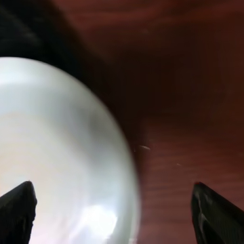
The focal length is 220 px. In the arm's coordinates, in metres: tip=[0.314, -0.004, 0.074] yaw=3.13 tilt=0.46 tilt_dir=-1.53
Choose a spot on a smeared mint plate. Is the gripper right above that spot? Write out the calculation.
Smeared mint plate: at (17, 148)
Spot straight below the gripper: (113, 169)
Gap right in the picture ≈ -0.077 m
Gap up in the picture ≈ 0.015 m
Picture right, in the arm's axes = (cos(yaw), sin(yaw)) = (cos(3.13), sin(3.13)) = (-1.000, 0.012)
Picture up, in the arm's axes = (-sin(yaw), cos(yaw)) = (-0.012, -1.000)
Move = gap right × picture right + gap up × picture up = -0.077 × (-1.000, 0.012) + 0.015 × (-0.012, -1.000) = (0.077, -0.016) m
Target = tip + move = (0.314, -0.004) + (0.077, -0.016) = (0.391, -0.020) m
Distance to move = √(0.077² + (-0.016)²) = 0.079 m
Lined up (within 0.02 m)? 0.079 ≥ 0.02, so no
